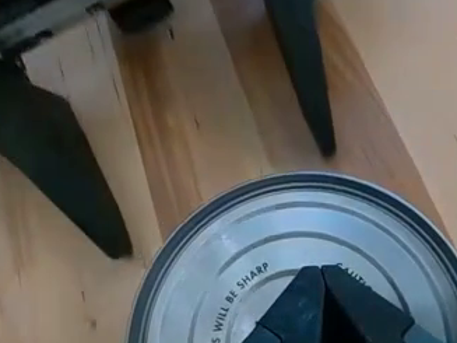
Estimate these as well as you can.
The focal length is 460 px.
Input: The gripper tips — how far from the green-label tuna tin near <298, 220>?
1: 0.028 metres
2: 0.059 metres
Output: 1
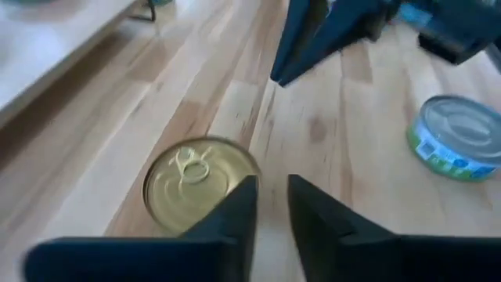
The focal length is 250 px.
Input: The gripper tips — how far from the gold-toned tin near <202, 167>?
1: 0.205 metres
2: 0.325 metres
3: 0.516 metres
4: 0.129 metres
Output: 4
